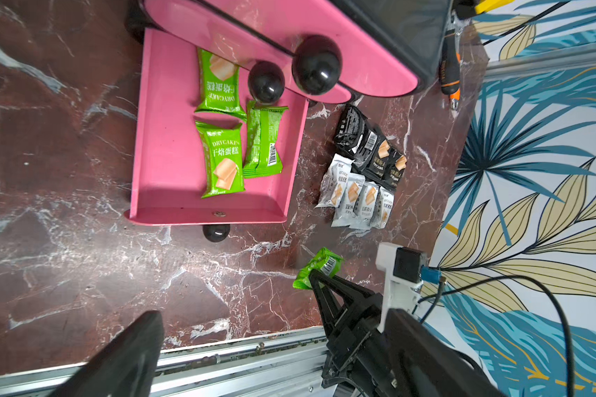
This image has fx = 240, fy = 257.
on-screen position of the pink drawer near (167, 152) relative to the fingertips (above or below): Above.
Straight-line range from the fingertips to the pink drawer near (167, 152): 7.7 in.
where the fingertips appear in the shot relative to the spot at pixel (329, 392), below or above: Above.
